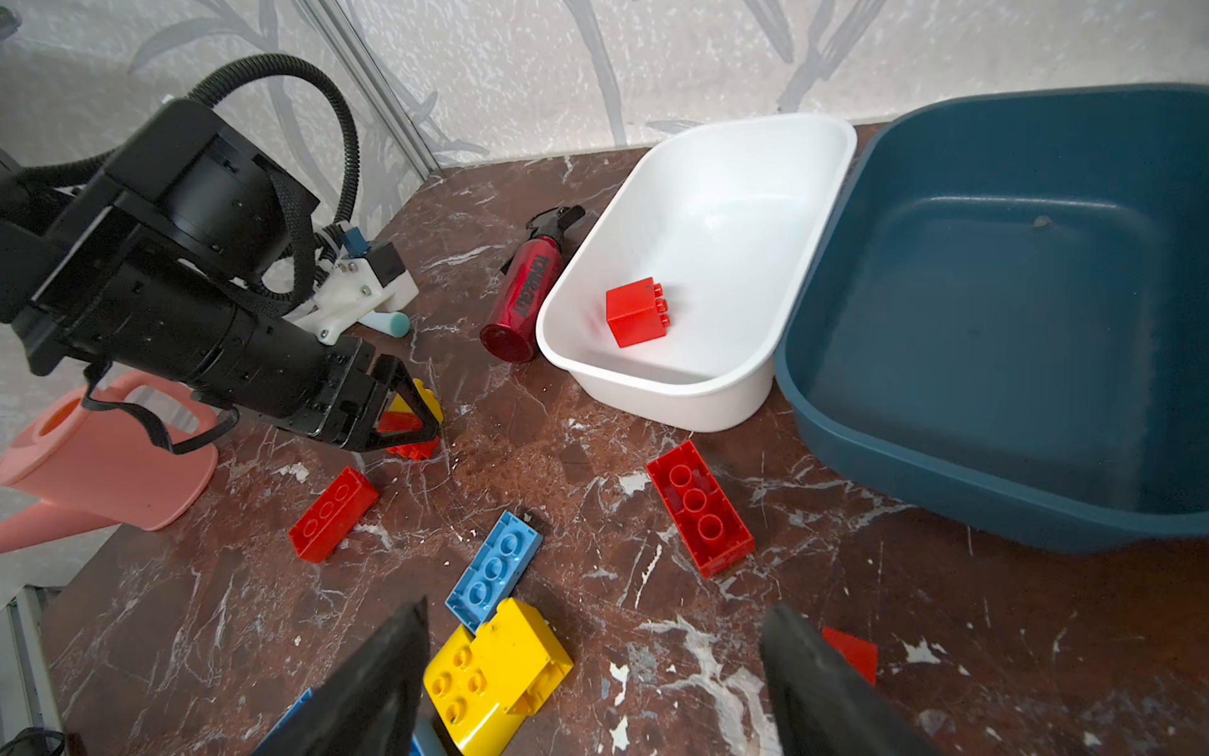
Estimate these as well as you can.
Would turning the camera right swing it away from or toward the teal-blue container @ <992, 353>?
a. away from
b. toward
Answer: b
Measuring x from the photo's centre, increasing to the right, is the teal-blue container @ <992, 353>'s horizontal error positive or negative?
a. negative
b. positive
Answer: b
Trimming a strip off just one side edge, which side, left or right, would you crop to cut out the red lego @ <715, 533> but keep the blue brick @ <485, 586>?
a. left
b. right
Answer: b
